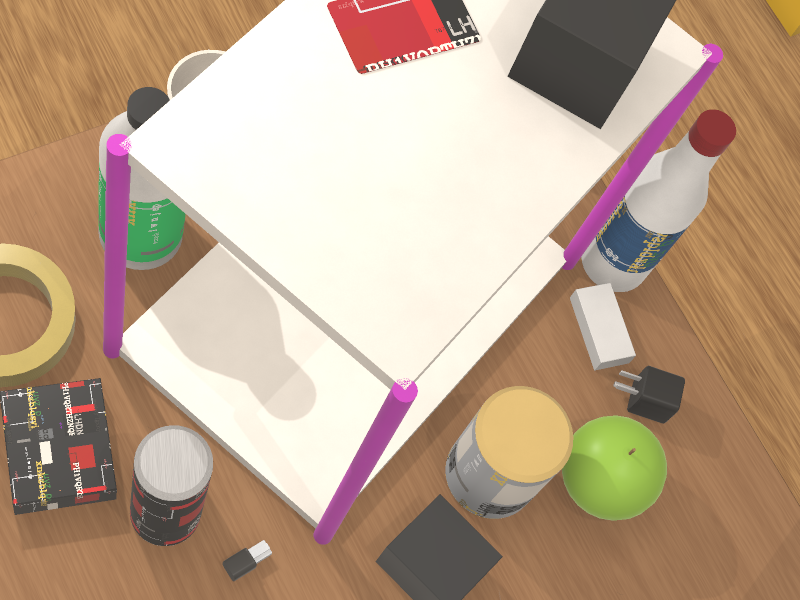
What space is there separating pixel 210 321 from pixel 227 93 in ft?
1.042

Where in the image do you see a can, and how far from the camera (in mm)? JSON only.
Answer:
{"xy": [169, 484], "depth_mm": 988}

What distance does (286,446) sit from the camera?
114.0cm

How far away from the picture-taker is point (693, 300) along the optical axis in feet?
6.832

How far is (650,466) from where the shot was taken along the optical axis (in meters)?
1.127

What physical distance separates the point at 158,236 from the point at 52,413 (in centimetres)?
15.7

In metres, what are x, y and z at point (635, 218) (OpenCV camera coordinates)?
(0.184, -0.064, 1.159)

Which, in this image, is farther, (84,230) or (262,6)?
(262,6)

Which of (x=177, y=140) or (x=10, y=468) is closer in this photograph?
(x=177, y=140)

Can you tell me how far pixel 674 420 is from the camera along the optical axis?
122.6 centimetres

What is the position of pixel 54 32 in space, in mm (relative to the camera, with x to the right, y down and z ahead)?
(-481, -372, 2059)

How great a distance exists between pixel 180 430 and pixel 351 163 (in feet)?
0.788

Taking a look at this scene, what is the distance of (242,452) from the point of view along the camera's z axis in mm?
1131

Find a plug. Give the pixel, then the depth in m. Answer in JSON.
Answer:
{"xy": [653, 393], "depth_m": 1.190}

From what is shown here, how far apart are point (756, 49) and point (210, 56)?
52.67 inches

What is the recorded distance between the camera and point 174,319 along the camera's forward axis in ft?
3.817

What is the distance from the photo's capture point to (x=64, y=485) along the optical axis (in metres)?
1.081

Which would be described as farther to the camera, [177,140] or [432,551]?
[432,551]

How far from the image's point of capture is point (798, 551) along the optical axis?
3.940 ft
